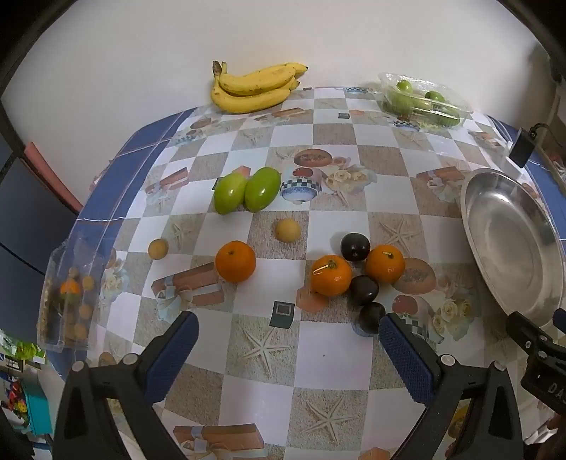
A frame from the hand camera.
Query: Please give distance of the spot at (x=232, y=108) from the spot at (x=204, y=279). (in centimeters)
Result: 36.0cm
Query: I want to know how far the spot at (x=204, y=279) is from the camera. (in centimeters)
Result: 22.6cm
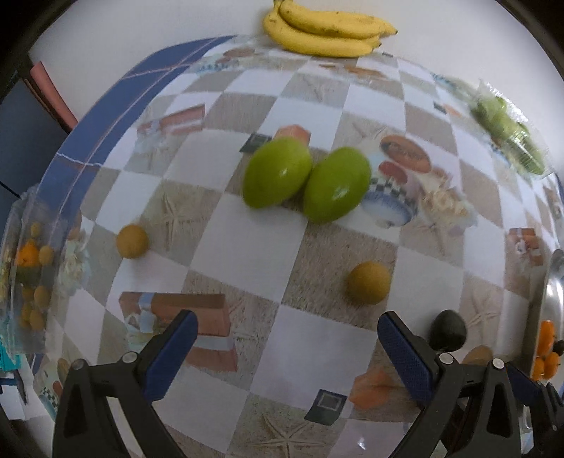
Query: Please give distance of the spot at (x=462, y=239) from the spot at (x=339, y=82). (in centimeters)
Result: 21.4cm
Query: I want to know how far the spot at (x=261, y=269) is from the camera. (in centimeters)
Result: 13.7cm
